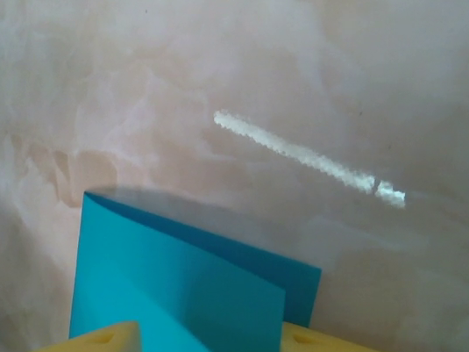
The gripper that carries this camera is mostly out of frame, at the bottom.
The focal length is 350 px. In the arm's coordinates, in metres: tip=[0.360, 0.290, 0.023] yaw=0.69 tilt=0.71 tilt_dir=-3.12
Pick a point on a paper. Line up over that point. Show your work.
Paper: at (167, 274)
Spot straight below the gripper: (221, 327)
Offset right in the image: about -0.021 m
Offset up in the image: about 0.012 m
Image right, in the arm's axes = (cos(yaw), sin(yaw)) = (cos(0.69), sin(0.69)) = (0.771, 0.637)
Image up, in the arm's axes = (-sin(yaw), cos(yaw)) = (-0.637, 0.771)
Move = offset right * image right + offset up * image up = -0.021 * (0.771, 0.637) + 0.012 * (-0.637, 0.771) = (-0.024, -0.004) m
Target = tip + move = (0.360, 0.290) + (-0.024, -0.004) = (0.336, 0.286) m
Length of the move = sqrt((-0.024)^2 + (-0.004)^2) = 0.024 m
Already lined up (within 0.02 m)? 0.024 >= 0.02, so no
